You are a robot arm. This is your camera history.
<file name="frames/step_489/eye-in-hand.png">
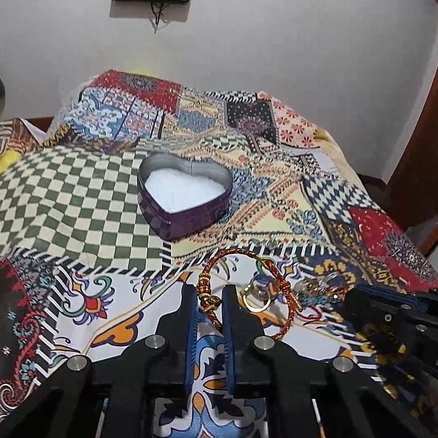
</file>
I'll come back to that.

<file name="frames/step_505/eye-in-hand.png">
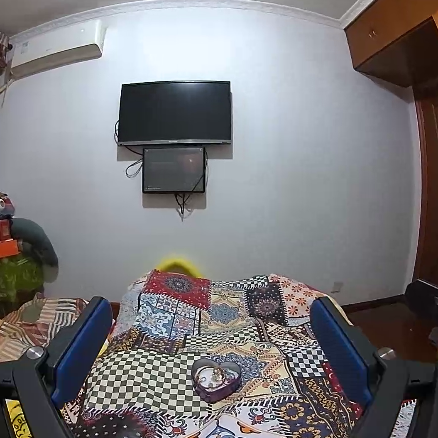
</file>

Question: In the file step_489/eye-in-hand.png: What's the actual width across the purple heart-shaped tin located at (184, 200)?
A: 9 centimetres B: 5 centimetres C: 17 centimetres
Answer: A

